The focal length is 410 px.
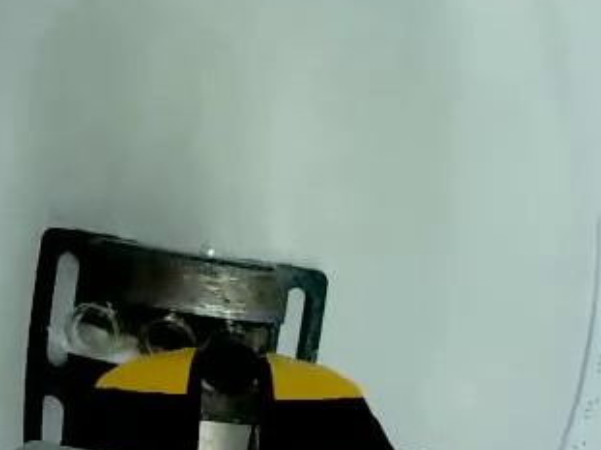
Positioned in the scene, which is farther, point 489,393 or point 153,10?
point 489,393

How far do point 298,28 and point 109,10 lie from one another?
0.108m

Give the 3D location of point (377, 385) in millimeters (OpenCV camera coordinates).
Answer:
(46, 90, 216)

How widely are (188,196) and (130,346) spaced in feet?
0.269

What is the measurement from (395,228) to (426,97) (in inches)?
3.27

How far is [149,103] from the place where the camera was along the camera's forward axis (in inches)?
7.40

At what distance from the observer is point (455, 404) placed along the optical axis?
23.2 cm

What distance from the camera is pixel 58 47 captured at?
0.571 ft

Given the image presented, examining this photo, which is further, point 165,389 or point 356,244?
point 356,244

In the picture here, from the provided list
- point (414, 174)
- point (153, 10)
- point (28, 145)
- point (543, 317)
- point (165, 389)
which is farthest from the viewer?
point (543, 317)

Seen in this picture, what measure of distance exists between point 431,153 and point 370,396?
142 mm

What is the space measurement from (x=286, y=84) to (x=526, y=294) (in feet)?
0.695

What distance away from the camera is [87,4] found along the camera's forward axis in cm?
17.9

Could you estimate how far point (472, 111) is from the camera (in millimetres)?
246

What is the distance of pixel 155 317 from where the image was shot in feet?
0.464

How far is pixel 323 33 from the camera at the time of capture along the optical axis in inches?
8.61

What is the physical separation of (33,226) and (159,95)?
0.303ft

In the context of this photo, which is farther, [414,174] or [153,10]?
[414,174]

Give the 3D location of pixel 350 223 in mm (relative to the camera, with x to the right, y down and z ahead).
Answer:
(26, -1, 215)

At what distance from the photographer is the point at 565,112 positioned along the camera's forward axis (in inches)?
11.01

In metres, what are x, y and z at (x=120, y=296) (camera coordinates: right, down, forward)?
(-0.064, 0.028, 0.139)

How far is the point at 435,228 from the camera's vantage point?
9.10 inches

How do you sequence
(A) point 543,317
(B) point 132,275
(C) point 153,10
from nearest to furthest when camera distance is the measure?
1. (B) point 132,275
2. (C) point 153,10
3. (A) point 543,317
